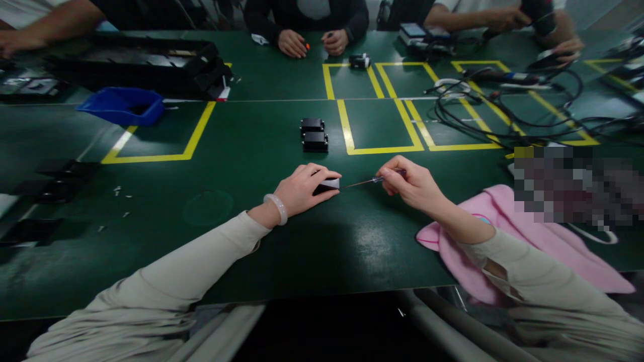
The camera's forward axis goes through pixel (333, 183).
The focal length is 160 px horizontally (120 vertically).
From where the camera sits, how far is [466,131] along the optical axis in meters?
0.431

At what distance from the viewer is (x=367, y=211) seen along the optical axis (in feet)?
1.020

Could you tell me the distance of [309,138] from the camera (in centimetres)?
35.6

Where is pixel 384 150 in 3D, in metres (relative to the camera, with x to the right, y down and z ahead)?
(0.122, -0.104, 0.384)

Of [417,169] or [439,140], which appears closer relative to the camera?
[417,169]

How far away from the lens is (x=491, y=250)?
8.15 inches

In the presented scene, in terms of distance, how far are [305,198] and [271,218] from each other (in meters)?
0.065

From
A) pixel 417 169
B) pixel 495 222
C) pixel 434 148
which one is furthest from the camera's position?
pixel 434 148

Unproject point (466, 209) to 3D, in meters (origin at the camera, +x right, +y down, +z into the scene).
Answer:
(0.246, 0.065, 0.297)

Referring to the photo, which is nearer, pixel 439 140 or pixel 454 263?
pixel 454 263

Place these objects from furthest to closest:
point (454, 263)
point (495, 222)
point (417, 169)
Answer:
point (495, 222)
point (454, 263)
point (417, 169)

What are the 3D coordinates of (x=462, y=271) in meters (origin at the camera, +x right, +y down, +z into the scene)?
(0.197, 0.180, 0.244)

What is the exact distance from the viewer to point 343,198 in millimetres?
314

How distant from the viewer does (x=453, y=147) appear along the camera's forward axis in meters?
0.391

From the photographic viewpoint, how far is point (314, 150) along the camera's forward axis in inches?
14.52

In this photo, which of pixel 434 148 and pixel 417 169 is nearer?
pixel 417 169

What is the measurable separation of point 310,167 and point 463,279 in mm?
327

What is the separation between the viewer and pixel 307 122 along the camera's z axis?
14.96 inches

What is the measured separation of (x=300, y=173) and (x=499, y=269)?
0.328m

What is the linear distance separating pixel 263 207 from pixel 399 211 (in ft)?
0.824

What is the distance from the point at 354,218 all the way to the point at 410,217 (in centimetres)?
11.2

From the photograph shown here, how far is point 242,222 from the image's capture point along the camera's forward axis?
0.772 feet

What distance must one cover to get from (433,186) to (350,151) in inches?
8.51
